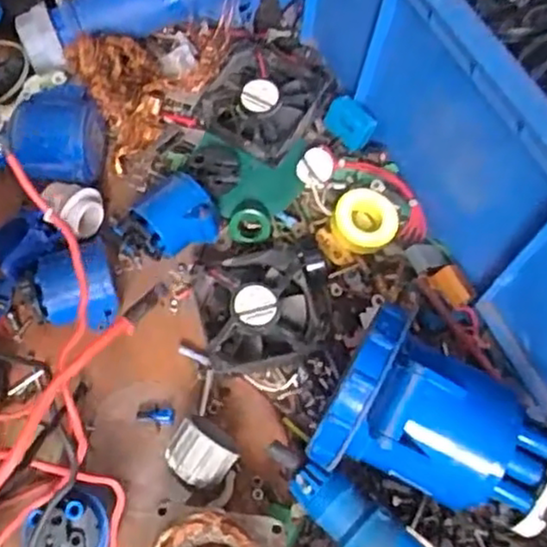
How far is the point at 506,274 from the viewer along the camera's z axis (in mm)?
475

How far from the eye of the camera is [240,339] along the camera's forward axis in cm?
50.5

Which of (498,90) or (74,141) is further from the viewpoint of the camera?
(74,141)

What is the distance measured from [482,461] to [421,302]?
137 millimetres

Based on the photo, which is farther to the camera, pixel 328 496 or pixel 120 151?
pixel 120 151

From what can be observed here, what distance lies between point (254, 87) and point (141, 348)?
225 mm

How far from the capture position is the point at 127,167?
55.5 centimetres

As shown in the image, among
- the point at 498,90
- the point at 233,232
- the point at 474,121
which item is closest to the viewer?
the point at 498,90

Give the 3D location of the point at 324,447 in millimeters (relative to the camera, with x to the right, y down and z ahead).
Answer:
(26, 97, 405)

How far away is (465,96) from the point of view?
1.541ft

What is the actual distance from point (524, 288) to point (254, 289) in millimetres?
174

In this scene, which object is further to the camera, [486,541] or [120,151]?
[120,151]

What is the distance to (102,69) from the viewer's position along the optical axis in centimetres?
50.6

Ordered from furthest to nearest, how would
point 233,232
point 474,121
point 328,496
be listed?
point 233,232
point 474,121
point 328,496

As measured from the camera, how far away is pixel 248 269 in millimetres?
508

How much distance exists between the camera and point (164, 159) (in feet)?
1.833

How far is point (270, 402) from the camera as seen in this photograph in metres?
0.490

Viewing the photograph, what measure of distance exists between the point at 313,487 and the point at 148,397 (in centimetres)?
12.8

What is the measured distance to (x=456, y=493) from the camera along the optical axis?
1.338 feet

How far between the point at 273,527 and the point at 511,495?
0.433ft

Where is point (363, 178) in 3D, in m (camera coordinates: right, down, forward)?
(0.068, -0.076, 0.543)

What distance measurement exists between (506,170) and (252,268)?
183 millimetres

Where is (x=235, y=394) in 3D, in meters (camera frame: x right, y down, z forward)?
(-0.029, 0.085, 0.493)
